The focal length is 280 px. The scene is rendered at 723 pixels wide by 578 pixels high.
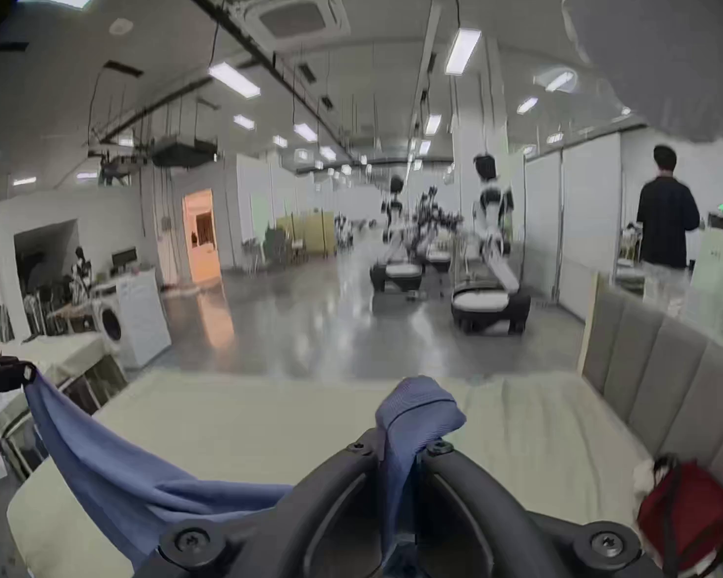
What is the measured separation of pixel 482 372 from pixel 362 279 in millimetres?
3415

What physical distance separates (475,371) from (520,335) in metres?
0.75

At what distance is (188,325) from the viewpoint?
11.114 feet

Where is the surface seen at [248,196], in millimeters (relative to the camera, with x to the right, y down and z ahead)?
(-3001, -2456, 6831)

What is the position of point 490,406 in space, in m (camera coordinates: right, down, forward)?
(0.391, 0.363, 0.742)

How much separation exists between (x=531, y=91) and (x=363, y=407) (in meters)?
8.69

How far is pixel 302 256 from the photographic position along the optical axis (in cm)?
784.3

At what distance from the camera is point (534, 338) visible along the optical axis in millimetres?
2053

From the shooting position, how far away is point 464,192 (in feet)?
17.03

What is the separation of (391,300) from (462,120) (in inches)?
165.04

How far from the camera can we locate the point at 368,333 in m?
2.60

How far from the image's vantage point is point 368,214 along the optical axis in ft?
25.77

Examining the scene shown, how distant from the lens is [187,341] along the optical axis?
285.5 cm

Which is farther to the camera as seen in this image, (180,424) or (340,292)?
(340,292)

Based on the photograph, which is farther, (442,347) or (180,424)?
(442,347)

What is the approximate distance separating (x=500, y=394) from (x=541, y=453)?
0.942ft

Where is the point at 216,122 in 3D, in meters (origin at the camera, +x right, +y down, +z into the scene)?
(-4.639, -5.213, 7.091)

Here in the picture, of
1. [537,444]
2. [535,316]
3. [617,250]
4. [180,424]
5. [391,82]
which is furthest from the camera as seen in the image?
[391,82]

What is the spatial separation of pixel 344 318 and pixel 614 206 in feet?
9.48

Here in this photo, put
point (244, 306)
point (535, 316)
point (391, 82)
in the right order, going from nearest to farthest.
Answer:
point (535, 316) → point (244, 306) → point (391, 82)

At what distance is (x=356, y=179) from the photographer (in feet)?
25.15

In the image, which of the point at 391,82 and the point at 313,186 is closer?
the point at 391,82

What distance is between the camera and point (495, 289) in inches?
90.95
